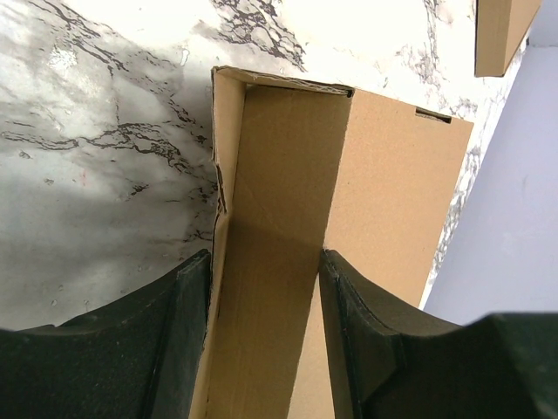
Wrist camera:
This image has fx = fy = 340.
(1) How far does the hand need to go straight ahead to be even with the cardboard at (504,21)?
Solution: 306mm in the pointing direction.
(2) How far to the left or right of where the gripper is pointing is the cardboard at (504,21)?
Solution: Best guess: 247mm right.
